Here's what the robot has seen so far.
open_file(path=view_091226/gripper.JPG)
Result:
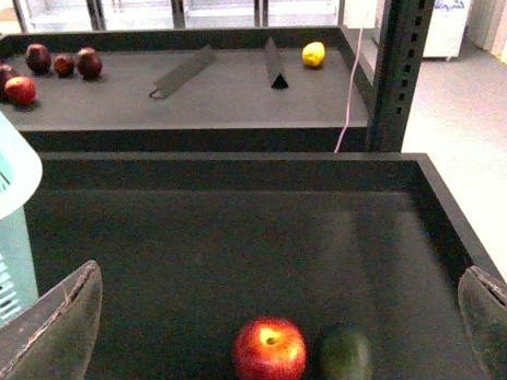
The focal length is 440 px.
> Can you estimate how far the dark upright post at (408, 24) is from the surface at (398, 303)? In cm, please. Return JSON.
{"result_cm": 40.6}
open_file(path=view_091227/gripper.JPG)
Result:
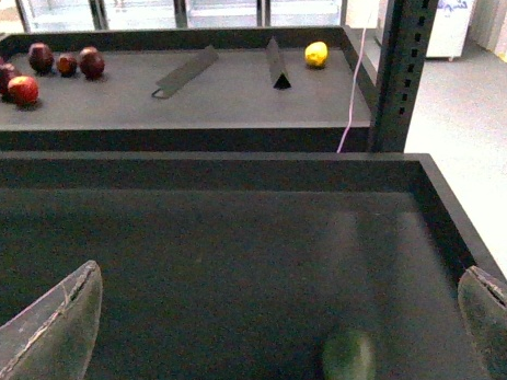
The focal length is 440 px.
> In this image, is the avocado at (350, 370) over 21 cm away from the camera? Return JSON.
{"result": true}
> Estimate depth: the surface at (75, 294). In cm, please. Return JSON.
{"result_cm": 8.4}
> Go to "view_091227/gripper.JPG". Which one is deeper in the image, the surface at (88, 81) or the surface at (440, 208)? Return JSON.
{"result": "surface at (88, 81)"}
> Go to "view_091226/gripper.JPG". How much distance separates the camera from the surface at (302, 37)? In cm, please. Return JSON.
{"result_cm": 142.7}
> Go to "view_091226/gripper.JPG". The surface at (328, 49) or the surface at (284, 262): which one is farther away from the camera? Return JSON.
{"result": "surface at (328, 49)"}
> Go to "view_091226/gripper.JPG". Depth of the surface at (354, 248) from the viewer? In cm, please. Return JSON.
{"result_cm": 68.9}
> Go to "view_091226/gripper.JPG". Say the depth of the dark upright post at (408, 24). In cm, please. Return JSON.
{"result_cm": 64.7}
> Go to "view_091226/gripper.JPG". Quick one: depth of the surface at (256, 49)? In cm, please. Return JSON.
{"result_cm": 144.3}
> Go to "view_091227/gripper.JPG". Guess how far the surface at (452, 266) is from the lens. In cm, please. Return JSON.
{"result_cm": 63.1}
